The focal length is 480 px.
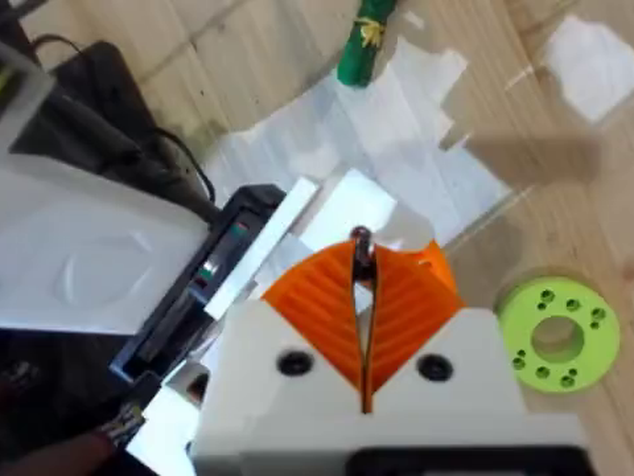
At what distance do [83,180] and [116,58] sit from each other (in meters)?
0.294

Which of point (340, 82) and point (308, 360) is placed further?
point (340, 82)

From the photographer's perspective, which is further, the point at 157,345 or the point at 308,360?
the point at 157,345

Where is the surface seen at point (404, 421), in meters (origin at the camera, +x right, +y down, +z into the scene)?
(0.018, 0.037, 0.098)

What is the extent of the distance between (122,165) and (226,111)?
7.33 inches

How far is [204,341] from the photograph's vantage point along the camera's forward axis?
24.4 cm

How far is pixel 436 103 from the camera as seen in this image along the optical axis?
362 mm

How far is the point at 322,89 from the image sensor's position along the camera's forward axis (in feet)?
1.246

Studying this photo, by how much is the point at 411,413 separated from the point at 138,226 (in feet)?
0.410

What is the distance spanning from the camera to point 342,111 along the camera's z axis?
0.379 m

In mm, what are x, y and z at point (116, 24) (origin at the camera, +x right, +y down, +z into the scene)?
(-166, -178, 411)

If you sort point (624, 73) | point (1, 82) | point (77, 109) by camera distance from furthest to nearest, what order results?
point (624, 73) → point (77, 109) → point (1, 82)

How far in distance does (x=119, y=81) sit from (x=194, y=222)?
26.5 cm

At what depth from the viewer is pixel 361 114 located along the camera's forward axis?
0.376 meters

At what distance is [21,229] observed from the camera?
0.499 feet

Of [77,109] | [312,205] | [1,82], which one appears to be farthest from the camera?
[77,109]

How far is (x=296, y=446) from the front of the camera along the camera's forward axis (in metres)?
0.094

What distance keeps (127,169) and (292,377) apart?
155 millimetres

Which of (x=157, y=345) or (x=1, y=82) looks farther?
(x=157, y=345)

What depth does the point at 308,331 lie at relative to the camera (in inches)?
5.11

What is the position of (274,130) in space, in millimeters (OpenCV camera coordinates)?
(-34, -88, 394)

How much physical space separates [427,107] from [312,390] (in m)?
0.301

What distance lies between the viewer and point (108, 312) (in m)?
0.193
